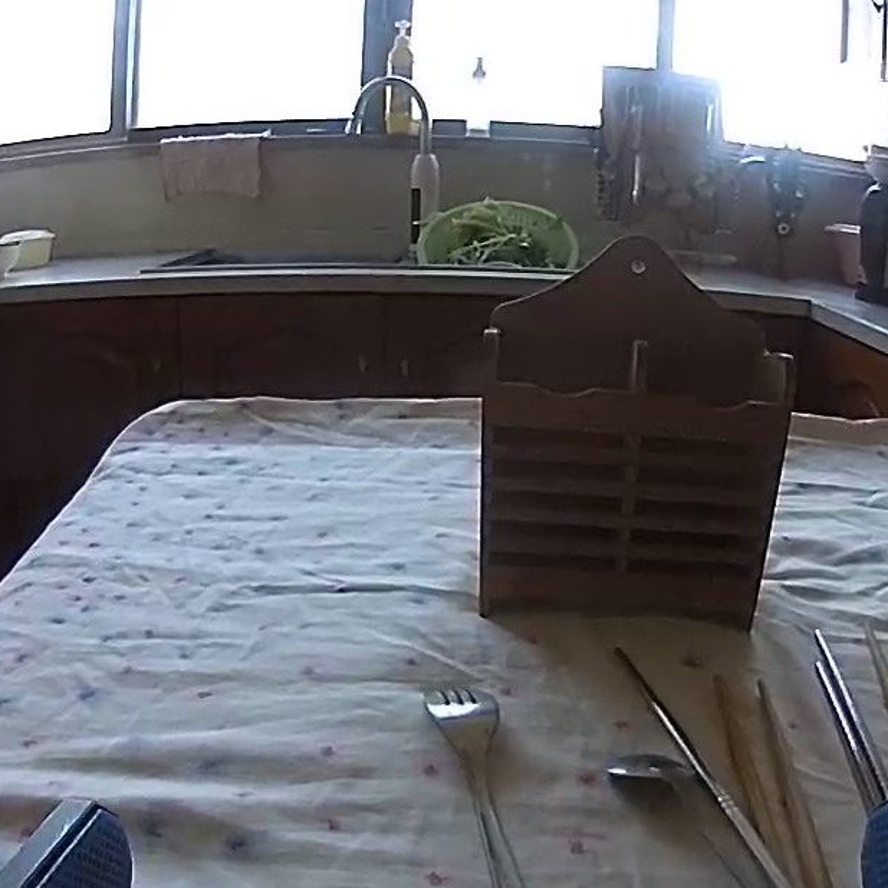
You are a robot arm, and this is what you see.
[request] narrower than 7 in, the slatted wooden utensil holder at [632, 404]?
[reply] Yes.
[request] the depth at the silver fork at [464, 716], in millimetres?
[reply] It's about 333 mm away.
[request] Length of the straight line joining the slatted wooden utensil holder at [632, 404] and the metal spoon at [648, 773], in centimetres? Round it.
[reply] I'd say 17 cm.
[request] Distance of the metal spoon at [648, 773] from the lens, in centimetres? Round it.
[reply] It's roughly 32 cm from the lens.
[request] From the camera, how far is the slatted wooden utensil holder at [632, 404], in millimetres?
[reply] 395 mm.
